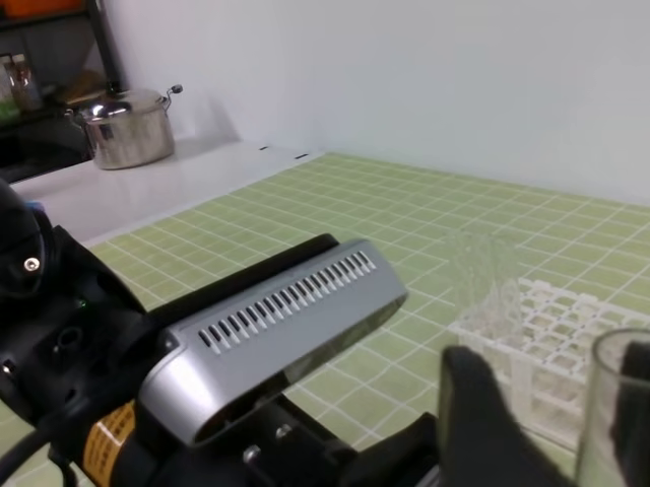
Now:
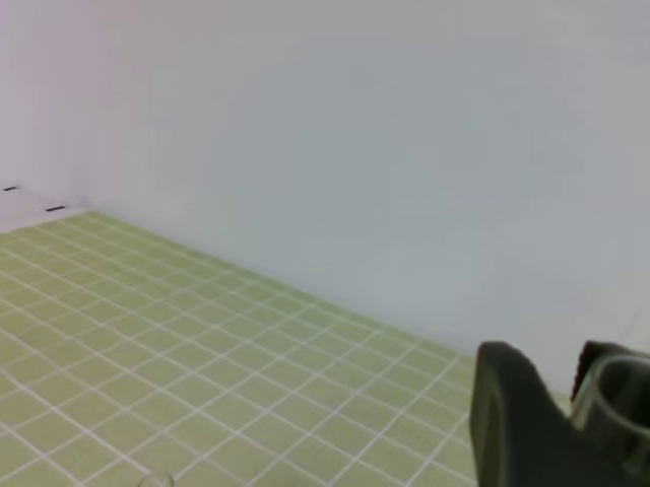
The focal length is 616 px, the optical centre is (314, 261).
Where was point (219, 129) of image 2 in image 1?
[430, 61]
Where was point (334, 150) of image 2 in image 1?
[532, 56]
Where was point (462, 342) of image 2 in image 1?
out of view
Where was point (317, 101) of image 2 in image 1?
[513, 18]
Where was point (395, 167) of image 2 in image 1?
[588, 59]
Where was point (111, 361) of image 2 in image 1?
[377, 239]
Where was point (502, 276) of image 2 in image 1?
out of view
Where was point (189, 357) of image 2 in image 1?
[432, 232]
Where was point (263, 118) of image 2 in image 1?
[467, 42]
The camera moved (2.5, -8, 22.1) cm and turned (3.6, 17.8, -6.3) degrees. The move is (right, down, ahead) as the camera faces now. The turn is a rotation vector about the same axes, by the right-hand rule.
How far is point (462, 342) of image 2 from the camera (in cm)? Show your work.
Same point in image 1: out of view, so can't triangulate
Depth ~ 67.9 cm
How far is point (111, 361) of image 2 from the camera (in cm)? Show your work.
Same point in image 1: (377, 239)
Lens distortion: small
Corrected for the turn = (377, 239) rotated by (-3.6, -17.8, 6.3) degrees = (184, 274)
Shift in y = 274 - 361 = -87 px
Pixels from centre = 274 - 261 = 13 px
Depth = (focal length * move down - pixels from centre * move ahead) / shift = (616 * (-8) - 13 * 22.1) / (-87) = (-4928 - 287.3) / (-87) = -5215.3 / (-87) = 59.9 cm
